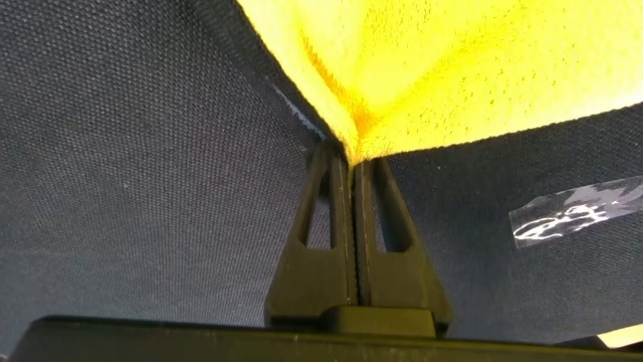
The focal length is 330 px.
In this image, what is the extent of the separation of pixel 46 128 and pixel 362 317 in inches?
5.73

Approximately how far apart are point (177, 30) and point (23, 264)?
0.591 ft

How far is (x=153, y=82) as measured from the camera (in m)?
0.121

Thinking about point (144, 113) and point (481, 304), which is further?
point (481, 304)

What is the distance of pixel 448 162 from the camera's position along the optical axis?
14.0 cm

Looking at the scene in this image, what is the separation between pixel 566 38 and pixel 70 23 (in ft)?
0.541

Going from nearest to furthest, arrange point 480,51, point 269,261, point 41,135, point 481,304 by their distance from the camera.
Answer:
point 480,51 → point 41,135 → point 269,261 → point 481,304

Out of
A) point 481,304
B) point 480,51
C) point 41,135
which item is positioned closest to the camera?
point 480,51

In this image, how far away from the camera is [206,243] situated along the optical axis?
176mm

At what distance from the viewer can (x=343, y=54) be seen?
0.111m

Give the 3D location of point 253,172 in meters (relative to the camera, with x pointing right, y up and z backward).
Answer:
(-0.028, 0.003, -0.146)

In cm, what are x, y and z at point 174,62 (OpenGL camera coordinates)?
(-5.1, 4.2, -11.7)

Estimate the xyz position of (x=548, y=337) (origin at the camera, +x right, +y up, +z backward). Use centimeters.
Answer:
(16.6, -11.2, -22.9)

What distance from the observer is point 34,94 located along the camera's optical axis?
0.124 meters

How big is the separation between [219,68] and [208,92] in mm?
11

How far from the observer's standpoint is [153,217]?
0.539 ft

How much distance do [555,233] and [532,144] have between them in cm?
6.2

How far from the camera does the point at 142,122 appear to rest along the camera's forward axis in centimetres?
13.1

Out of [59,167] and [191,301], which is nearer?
[59,167]

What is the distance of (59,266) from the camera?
0.627ft

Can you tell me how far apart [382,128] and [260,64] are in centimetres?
5.1

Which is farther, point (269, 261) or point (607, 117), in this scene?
point (269, 261)

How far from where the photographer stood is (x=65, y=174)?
0.148m
